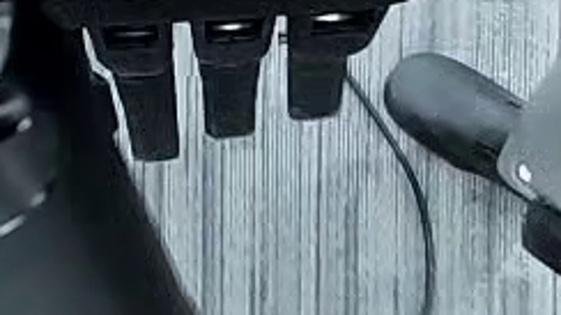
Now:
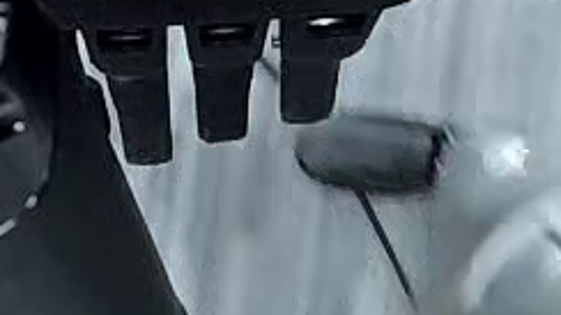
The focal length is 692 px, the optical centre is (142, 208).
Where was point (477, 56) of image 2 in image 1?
out of view
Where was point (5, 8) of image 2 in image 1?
on the gripper
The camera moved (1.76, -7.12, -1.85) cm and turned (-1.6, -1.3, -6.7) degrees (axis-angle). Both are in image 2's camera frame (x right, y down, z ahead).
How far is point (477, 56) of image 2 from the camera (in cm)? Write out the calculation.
In image 1: out of view, so can't triangulate
Depth by eye ~ 55.5 cm
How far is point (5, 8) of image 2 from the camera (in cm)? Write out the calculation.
In image 1: it moves with the camera, so can't triangulate
Depth by eye ~ 6.3 cm
